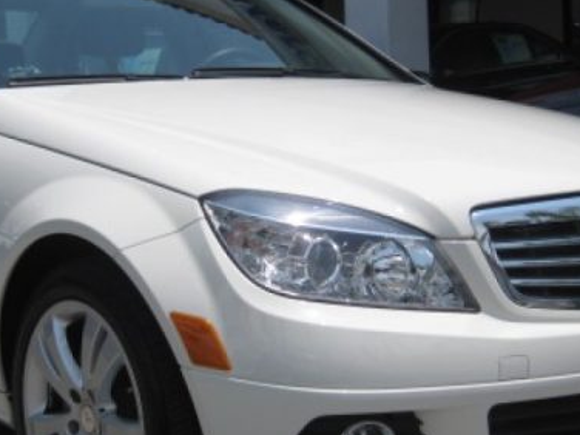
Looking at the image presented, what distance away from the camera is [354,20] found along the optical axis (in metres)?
11.3

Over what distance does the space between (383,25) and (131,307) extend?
27.3 ft

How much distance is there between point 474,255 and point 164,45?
164 centimetres

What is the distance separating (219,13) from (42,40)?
2.38 ft

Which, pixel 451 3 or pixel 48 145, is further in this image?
pixel 451 3

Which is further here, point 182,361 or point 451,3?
point 451,3

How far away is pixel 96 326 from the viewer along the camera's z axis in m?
3.16

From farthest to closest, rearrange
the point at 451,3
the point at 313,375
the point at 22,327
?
the point at 451,3
the point at 22,327
the point at 313,375

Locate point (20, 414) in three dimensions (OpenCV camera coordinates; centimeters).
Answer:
(-71, 52, 345)

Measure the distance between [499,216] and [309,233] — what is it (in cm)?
45

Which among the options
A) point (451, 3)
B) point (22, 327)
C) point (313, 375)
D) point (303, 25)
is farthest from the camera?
point (451, 3)

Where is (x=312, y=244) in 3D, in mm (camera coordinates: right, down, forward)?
(49, 59, 2874)

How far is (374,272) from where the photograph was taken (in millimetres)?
2889

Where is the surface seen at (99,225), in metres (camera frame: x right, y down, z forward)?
(-0.45, 0.02, 3.09)

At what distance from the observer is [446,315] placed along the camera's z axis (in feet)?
9.46

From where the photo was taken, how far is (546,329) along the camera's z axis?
2.93 metres

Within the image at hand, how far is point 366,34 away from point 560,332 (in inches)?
338

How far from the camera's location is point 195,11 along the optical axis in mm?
4439

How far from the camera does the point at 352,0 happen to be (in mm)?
11339

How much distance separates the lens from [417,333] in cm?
282

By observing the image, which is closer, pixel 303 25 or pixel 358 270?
pixel 358 270

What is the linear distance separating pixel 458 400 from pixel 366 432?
21 cm

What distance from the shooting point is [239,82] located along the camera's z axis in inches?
158
